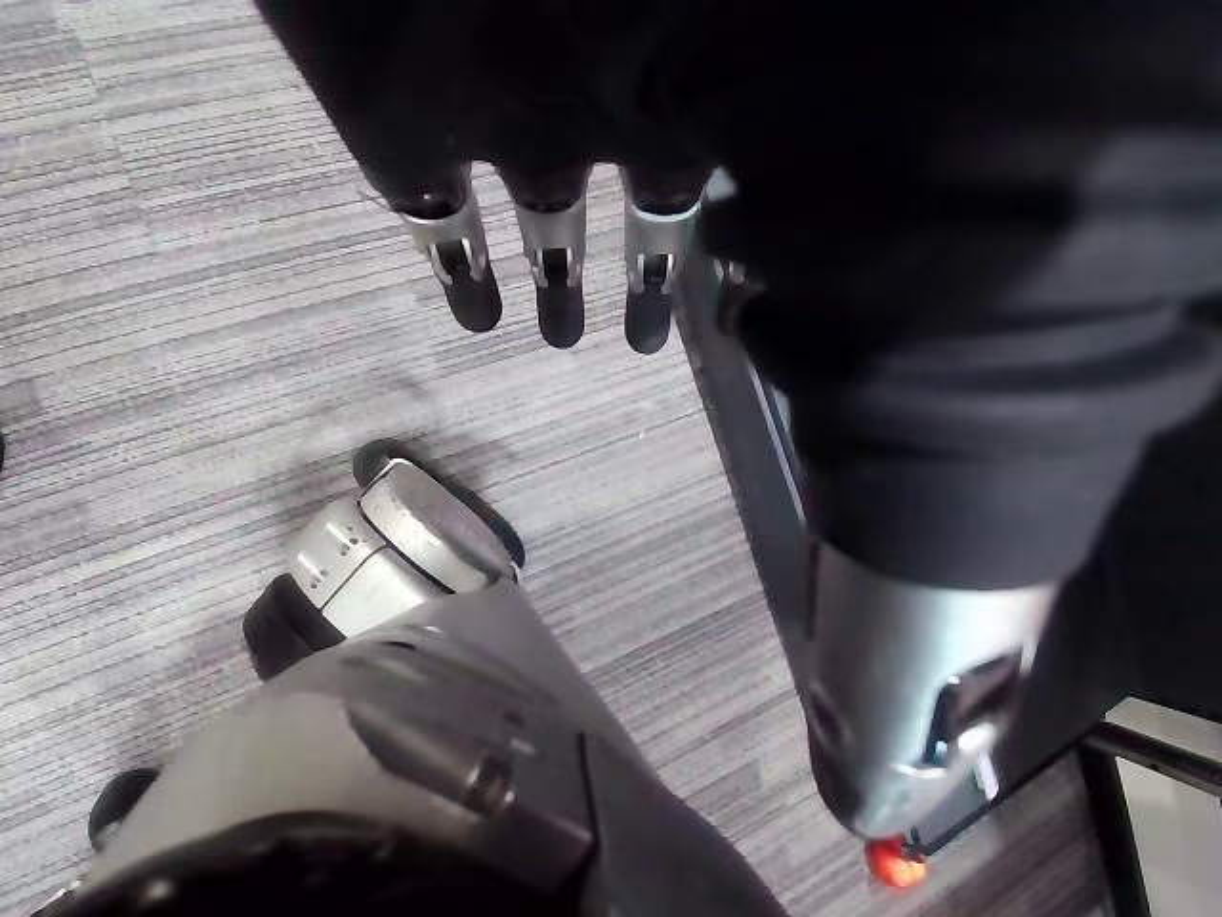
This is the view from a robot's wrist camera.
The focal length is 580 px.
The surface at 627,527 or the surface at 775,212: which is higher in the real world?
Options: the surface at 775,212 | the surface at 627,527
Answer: the surface at 775,212
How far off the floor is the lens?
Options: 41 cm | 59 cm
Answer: 59 cm
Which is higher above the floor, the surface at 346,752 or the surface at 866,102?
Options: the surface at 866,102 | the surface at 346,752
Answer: the surface at 866,102
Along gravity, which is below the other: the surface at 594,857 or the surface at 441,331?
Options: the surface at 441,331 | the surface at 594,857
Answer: the surface at 441,331
